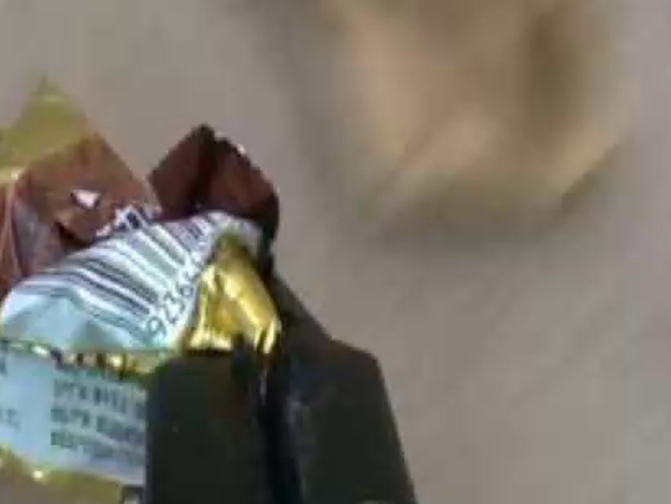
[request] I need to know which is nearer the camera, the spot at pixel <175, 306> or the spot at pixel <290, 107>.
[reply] the spot at pixel <175, 306>
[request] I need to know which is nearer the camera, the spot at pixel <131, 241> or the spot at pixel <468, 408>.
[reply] the spot at pixel <131, 241>
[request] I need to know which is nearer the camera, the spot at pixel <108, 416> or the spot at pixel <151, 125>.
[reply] the spot at pixel <108, 416>
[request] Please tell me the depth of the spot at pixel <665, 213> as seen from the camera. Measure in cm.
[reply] 29.4 cm
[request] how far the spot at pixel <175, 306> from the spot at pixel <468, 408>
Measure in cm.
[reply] 13.6 cm
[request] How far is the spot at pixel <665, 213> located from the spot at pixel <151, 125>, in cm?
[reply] 17.2 cm
